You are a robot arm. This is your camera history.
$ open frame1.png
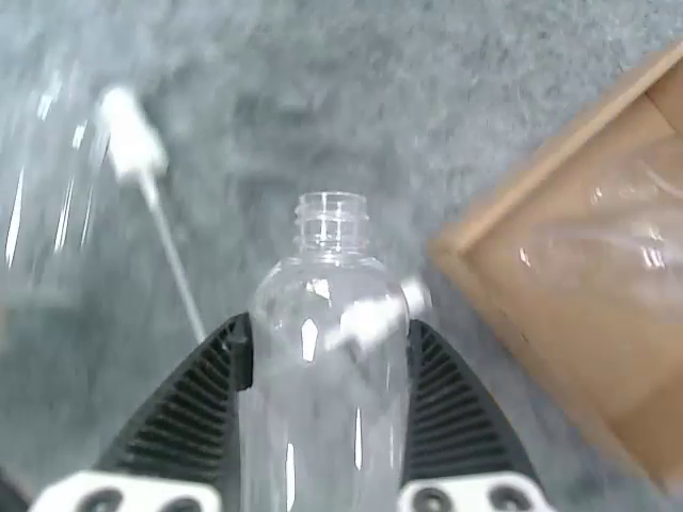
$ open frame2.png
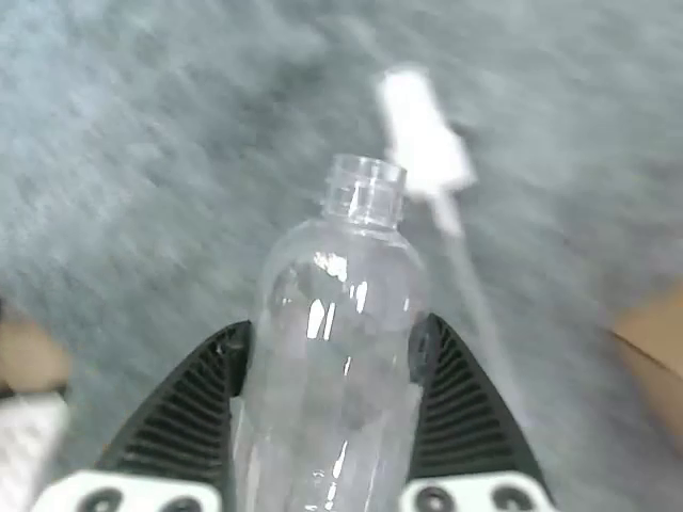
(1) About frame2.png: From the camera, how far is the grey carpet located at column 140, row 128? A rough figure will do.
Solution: 171 mm
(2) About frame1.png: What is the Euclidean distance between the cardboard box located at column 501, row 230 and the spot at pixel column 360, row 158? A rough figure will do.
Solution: 84 mm
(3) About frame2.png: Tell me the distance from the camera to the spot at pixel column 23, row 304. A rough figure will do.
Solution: 184 mm
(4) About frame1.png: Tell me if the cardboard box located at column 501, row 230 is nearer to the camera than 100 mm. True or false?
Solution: false
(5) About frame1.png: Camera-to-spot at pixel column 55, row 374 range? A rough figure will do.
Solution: 234 mm
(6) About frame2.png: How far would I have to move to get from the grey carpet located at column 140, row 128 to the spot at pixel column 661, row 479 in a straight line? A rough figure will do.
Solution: 249 mm
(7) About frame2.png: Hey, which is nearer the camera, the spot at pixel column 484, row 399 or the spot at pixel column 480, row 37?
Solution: the spot at pixel column 484, row 399
